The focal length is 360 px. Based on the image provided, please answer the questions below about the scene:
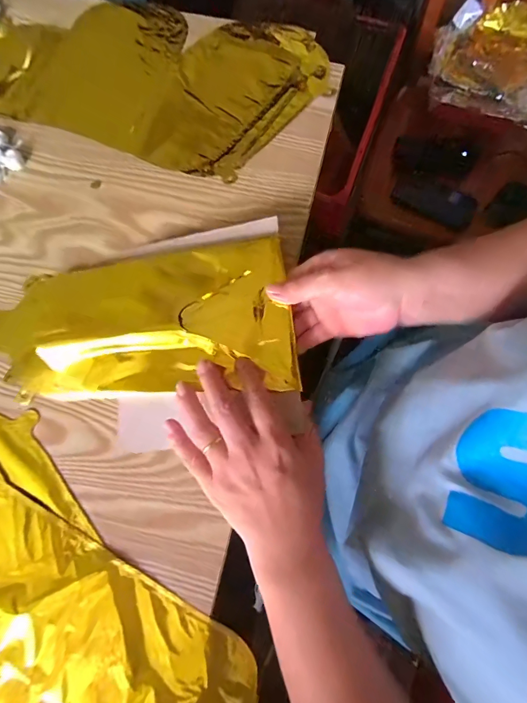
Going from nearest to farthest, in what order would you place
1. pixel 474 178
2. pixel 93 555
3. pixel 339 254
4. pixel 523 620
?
pixel 523 620, pixel 339 254, pixel 93 555, pixel 474 178

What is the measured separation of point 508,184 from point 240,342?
771 millimetres

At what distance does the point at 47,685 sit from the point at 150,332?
0.916 ft

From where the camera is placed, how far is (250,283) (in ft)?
1.030

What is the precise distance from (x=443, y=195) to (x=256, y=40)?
1.830 ft

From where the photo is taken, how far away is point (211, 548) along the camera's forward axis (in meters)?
0.305

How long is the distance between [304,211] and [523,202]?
676 mm

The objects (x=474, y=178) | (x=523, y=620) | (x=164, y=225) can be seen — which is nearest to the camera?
(x=523, y=620)

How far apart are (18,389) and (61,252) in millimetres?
139

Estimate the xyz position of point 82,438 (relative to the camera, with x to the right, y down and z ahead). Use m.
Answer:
(-0.159, 0.075, 0.332)

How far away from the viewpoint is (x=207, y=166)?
1.237 ft

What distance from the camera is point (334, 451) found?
0.396m

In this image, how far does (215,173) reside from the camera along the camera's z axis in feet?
1.231

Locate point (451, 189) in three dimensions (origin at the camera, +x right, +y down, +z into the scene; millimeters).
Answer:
(422, -365, 759)

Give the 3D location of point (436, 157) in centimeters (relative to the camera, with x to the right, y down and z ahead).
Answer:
(37.6, -42.3, 73.3)

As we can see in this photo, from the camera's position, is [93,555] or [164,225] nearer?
[93,555]

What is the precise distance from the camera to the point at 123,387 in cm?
32.8

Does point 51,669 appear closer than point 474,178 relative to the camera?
Yes

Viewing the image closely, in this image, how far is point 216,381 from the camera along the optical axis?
0.293 m

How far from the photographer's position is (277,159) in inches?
14.76

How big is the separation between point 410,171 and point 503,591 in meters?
0.818

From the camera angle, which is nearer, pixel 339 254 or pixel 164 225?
pixel 339 254

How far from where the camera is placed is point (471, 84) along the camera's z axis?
2.157 feet
